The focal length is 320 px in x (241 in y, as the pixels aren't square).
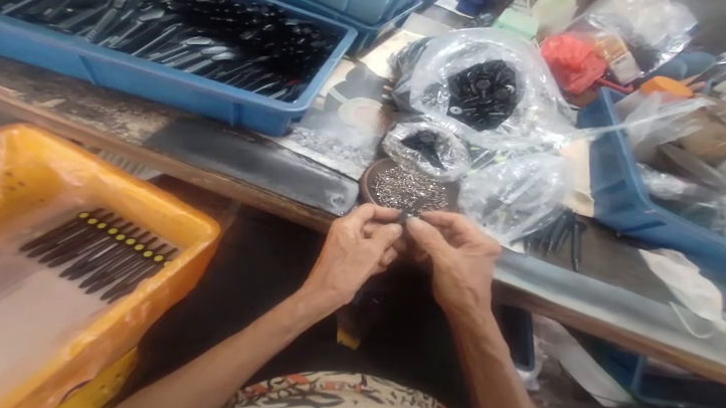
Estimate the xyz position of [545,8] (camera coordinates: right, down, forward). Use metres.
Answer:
(0.576, -0.816, 0.908)

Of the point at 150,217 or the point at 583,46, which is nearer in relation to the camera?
the point at 150,217

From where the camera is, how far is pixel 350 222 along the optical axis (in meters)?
0.28

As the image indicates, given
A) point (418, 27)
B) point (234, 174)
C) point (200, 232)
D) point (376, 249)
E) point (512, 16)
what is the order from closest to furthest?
point (376, 249), point (234, 174), point (200, 232), point (512, 16), point (418, 27)

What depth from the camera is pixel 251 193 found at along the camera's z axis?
12.49 inches

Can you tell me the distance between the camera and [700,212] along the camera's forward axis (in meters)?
0.44

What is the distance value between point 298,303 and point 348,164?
8.05 inches

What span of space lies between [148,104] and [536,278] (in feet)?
1.61

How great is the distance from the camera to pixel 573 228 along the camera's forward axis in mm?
438

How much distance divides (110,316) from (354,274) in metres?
0.27

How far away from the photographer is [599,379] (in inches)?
38.57

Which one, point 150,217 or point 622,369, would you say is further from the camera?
point 622,369

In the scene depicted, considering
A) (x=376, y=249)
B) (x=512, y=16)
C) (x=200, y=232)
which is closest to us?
(x=376, y=249)

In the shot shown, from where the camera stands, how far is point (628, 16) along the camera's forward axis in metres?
0.73

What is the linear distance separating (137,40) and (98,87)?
0.08 meters

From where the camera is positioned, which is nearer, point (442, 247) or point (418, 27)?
point (442, 247)

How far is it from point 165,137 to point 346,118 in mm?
220

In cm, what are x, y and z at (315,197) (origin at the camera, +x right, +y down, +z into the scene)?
(-4.8, -0.9, 31.8)

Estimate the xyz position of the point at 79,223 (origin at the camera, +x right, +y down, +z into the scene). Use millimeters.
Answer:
(-514, 47, 569)

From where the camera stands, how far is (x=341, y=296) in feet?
0.83

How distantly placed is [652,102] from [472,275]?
0.45m

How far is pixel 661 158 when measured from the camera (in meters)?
0.48

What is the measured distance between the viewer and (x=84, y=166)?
0.41 m
